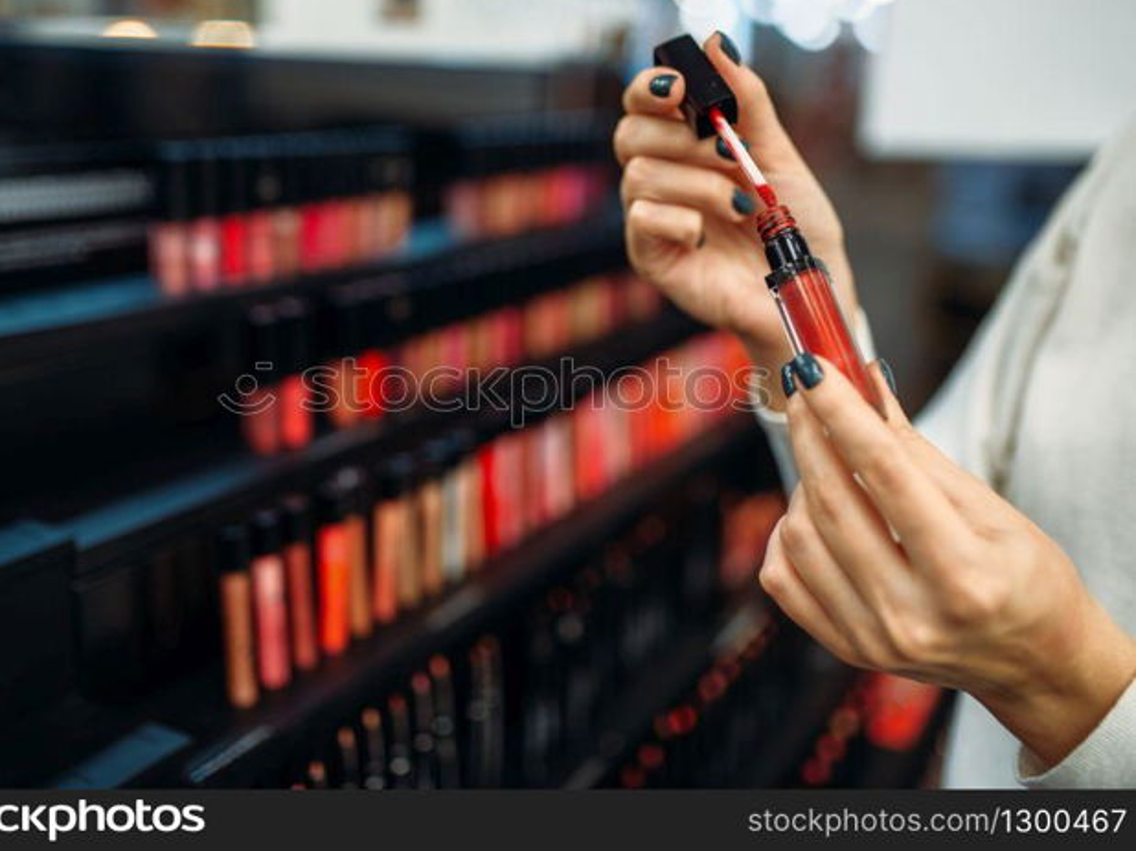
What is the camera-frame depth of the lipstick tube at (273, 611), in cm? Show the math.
Edges: (263, 511), (276, 690)
Real span across the view: about 14.5 cm
Span in the image = sqrt((276 - 263)^2 + (690 - 511)^2) = 179 px
Focal length: about 1060 px
Depth = focal length * real span / span in the image = 1060 * 14.5 / 179 = 85.9 cm
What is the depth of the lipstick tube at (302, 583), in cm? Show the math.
Edges: (294, 496), (307, 670)
Real span across the view: about 14.6 cm
Span in the image = sqrt((307 - 294)^2 + (670 - 496)^2) = 174 px
Depth = focal length * real span / span in the image = 1060 * 14.6 / 174 = 88.9 cm
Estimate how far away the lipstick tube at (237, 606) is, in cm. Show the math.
Edges: (230, 525), (244, 709)
Real span across the view: about 14.4 cm
Span in the image = sqrt((244 - 230)^2 + (709 - 525)^2) = 185 px
Depth = focal length * real span / span in the image = 1060 * 14.4 / 185 = 82.5 cm
